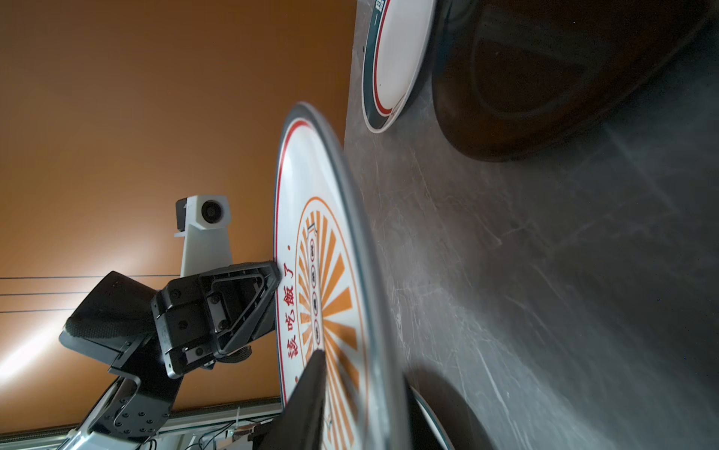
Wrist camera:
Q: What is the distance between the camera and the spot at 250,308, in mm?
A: 198 millimeters.
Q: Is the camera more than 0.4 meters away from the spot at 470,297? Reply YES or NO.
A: NO.
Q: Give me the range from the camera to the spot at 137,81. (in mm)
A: 478 millimeters.
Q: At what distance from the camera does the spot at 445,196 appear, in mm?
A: 199 millimeters.
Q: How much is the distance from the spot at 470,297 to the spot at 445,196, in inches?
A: 2.9 inches.
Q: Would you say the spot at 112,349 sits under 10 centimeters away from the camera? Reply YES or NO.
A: NO.
